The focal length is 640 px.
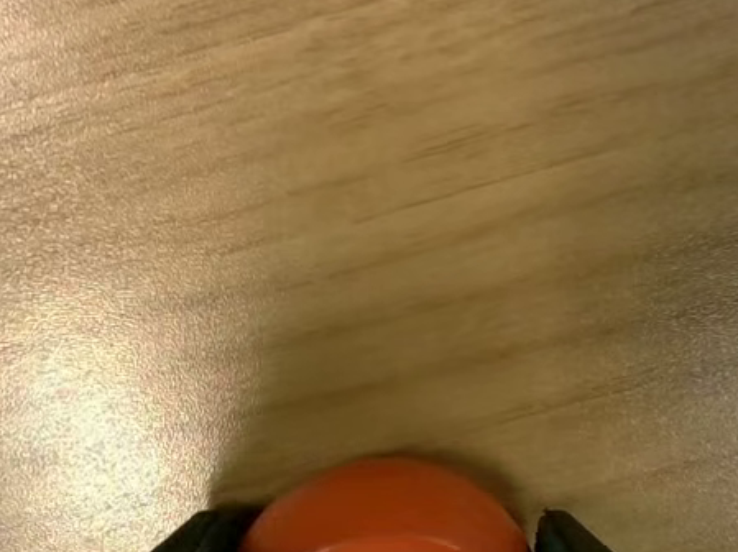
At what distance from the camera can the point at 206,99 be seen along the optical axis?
8.5 cm

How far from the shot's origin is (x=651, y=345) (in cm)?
9.3

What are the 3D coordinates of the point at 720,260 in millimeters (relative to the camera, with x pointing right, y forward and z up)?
(51, 91, 2)

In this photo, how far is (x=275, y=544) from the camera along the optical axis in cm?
7.6

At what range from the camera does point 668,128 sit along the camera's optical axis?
0.286 ft

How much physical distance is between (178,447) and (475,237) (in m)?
0.053

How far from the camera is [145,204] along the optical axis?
0.286ft

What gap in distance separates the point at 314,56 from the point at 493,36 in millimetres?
24

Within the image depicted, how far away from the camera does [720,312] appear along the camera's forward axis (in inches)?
3.62

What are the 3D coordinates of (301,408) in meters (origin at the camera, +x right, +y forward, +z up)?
(-0.010, 0.093, -0.019)

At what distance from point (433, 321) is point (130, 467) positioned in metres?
0.050

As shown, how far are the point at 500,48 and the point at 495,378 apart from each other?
46mm

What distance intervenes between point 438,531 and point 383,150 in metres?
0.049

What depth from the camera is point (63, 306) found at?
0.089 meters

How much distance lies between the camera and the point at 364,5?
0.274ft

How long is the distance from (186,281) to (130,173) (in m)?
0.016

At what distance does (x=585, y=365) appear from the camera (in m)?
0.093

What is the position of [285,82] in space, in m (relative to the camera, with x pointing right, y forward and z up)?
(-0.011, 0.085, 0.025)
